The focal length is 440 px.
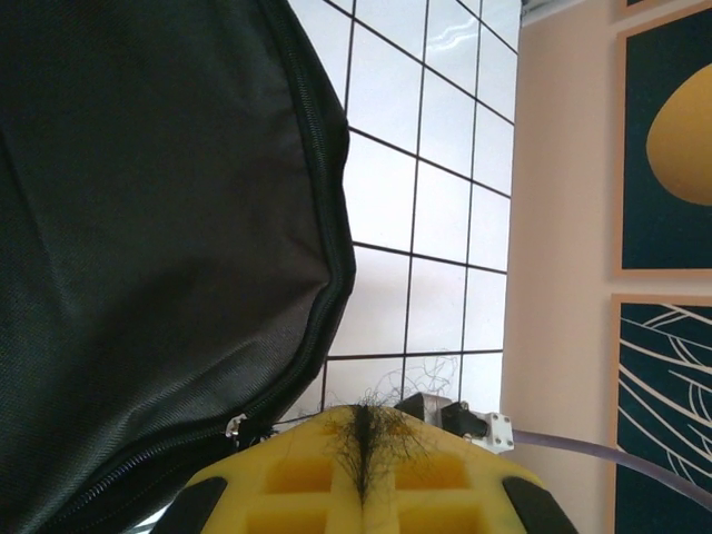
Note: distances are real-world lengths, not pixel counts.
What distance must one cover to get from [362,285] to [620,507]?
0.436 metres

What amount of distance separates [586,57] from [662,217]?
0.254 m

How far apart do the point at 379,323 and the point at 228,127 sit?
0.781 ft

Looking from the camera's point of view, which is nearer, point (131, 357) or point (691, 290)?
point (131, 357)

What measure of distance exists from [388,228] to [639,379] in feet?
1.220

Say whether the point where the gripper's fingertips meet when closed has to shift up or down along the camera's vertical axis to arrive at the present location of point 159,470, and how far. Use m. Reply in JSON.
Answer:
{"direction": "down", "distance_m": 0.054}

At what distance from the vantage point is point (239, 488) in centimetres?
6.2

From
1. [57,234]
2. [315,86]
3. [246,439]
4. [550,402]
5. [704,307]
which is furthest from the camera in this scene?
[550,402]

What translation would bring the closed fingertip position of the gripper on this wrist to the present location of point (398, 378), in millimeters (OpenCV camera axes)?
(42, 72, 336)

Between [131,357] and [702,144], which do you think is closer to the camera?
[131,357]

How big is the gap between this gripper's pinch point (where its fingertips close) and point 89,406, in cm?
13.5

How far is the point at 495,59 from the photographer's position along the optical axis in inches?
21.93

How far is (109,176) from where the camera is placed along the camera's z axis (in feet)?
0.635

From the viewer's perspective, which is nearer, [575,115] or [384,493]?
[384,493]

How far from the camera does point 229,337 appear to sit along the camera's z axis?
21.2 centimetres

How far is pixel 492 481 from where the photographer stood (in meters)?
0.063

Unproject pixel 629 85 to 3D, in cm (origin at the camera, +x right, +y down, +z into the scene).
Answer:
(36.0, -24.2, 57.0)

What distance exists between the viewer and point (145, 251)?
199 millimetres

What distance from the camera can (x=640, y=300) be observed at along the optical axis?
1.759ft

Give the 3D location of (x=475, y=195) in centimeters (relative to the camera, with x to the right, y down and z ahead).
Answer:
(14.5, -8.9, 52.4)

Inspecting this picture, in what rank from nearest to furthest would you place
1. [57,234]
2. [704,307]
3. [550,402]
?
[57,234], [704,307], [550,402]

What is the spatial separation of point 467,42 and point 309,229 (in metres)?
0.395

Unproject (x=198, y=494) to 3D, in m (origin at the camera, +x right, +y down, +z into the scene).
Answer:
(-0.022, 0.031, 0.061)

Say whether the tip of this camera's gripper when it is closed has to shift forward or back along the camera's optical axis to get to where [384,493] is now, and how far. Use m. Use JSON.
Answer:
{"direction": "back", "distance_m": 0.032}

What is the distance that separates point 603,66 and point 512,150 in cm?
17.5

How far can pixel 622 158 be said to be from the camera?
1.857 feet

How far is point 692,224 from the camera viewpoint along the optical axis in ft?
1.664
